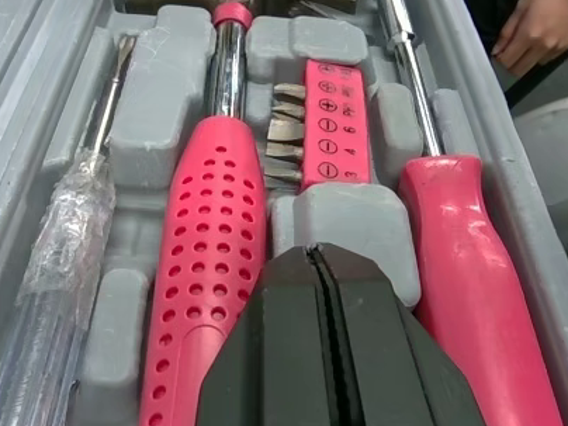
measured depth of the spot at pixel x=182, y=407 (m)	0.086
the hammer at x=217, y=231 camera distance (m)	0.106
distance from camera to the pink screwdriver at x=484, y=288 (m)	0.106
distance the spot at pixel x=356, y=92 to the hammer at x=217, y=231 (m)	0.057
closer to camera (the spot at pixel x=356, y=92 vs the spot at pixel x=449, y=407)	spot at pixel x=449, y=407
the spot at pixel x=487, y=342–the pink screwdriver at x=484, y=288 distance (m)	0.011
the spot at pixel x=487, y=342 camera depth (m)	0.099
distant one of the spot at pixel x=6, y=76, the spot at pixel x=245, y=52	spot at pixel x=245, y=52
